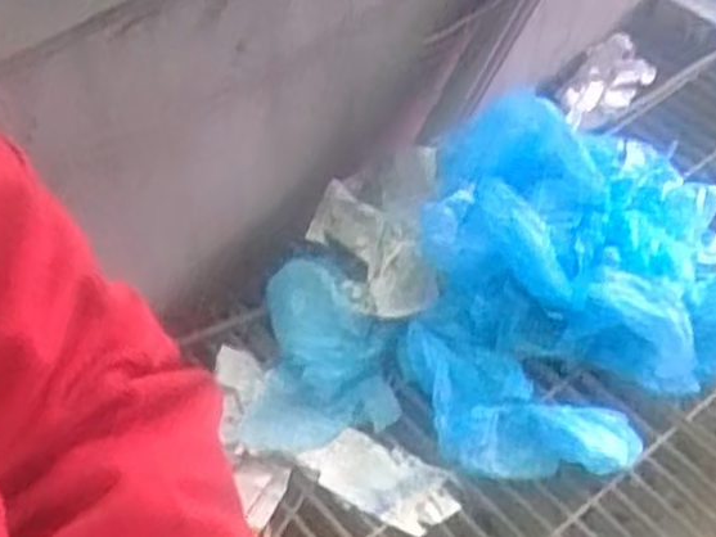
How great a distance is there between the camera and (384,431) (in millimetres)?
1560

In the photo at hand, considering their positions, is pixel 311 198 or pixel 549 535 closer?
pixel 549 535

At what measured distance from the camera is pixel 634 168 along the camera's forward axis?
5.548ft

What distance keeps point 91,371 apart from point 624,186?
55.66 inches

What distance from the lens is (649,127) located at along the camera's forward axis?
1.95m

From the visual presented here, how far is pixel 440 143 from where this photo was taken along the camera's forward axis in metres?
1.67

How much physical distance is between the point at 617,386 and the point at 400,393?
1.165ft

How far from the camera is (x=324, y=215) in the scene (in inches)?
66.28

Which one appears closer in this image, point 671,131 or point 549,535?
point 549,535

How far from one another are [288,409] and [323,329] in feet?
0.46

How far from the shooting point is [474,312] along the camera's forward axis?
5.204ft

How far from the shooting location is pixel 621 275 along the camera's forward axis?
1546mm

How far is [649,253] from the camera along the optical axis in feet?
5.41

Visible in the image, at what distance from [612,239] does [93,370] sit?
1.39 meters

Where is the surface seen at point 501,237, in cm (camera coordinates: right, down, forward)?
(22.3, -4.9, 154.3)

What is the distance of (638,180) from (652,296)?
23.2 centimetres

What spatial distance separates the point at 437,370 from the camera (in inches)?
61.31

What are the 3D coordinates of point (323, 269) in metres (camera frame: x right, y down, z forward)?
(-0.057, 0.001, 1.644)

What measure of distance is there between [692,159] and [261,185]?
0.84 meters

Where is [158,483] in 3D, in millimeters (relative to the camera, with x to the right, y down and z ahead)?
(-65, 70, 323)

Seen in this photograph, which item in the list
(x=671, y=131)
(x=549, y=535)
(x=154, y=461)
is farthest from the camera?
(x=671, y=131)

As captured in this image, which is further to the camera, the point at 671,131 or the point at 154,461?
the point at 671,131

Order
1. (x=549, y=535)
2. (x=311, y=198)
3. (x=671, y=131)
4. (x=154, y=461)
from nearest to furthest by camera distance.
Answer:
1. (x=154, y=461)
2. (x=549, y=535)
3. (x=311, y=198)
4. (x=671, y=131)
